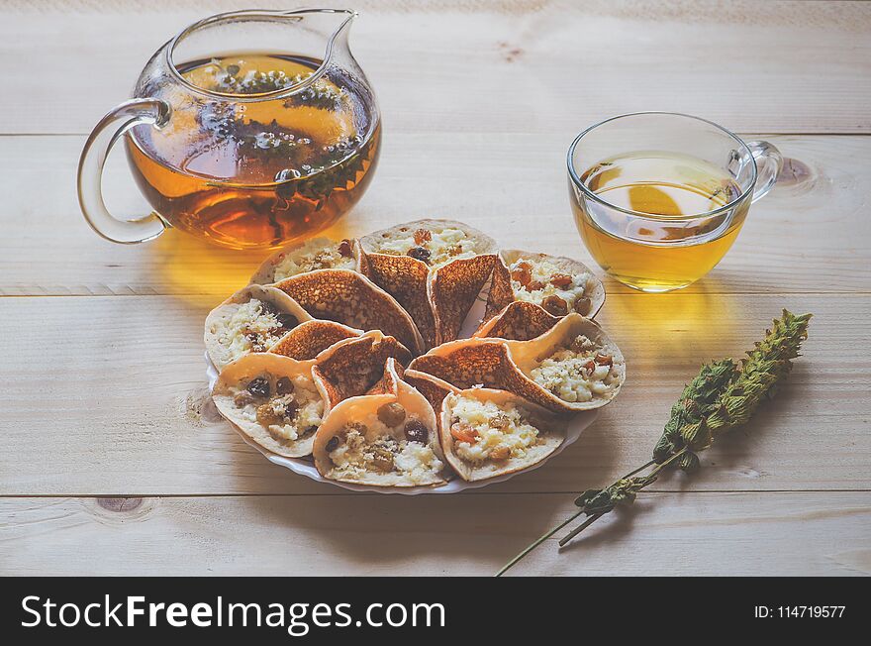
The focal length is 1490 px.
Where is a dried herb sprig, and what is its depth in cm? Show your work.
Pixel: (698, 419)
Edges: (496, 574), (808, 321)
Size in pixels = √((808 − 496)² + (574 − 321)²) = 402 px
Physical size ≈ 20.1 cm
Depth = focal length × physical size / size in pixels = 1490 × 20.1 / 402 = 74.5 cm
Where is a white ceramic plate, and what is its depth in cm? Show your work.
Pixel: (413, 490)
Edges: (246, 443), (597, 416)
Size in pixels = √((597 − 246)² + (443 − 416)²) = 352 px
Physical size ≈ 17.1 cm
Depth = focal length × physical size / size in pixels = 1490 × 17.1 / 352 = 72.4 cm
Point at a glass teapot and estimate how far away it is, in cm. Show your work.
Pixel: (241, 131)
Edges: (81, 202), (366, 80)
Size in pixels = √((366 − 81)² + (202 − 80)²) = 310 px
Physical size ≈ 17.0 cm
Depth = focal length × physical size / size in pixels = 1490 × 17.0 / 310 = 81.7 cm
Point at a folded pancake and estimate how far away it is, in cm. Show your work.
Pixel: (536, 366)
Edges: (410, 364), (624, 368)
Size in pixels = √((624 − 410)² + (368 − 364)²) = 214 px
Physical size ≈ 10.7 cm
Depth = focal length × physical size / size in pixels = 1490 × 10.7 / 214 = 74.5 cm
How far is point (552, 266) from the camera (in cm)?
81.5
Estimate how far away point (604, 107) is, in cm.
100.6
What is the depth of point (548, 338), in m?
0.755
